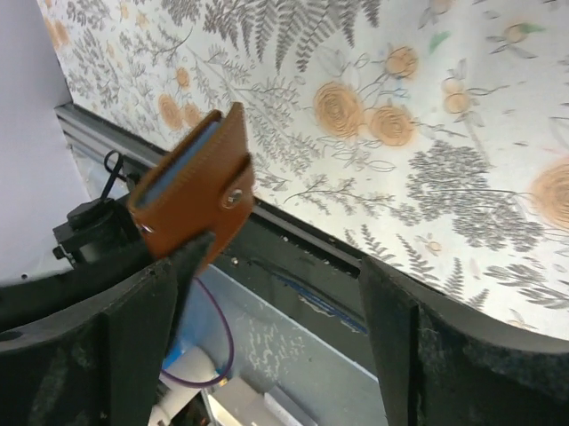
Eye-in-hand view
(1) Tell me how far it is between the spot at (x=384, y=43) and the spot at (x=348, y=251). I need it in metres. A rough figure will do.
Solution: about 0.17 metres
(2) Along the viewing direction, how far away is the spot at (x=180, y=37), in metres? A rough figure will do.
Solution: about 0.34 metres
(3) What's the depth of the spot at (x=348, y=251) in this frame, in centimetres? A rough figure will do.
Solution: about 34 centimetres
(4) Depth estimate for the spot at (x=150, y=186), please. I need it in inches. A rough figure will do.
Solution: about 7 inches
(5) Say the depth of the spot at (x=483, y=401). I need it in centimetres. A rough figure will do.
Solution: about 6 centimetres
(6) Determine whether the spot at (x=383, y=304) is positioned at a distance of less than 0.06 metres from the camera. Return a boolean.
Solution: false
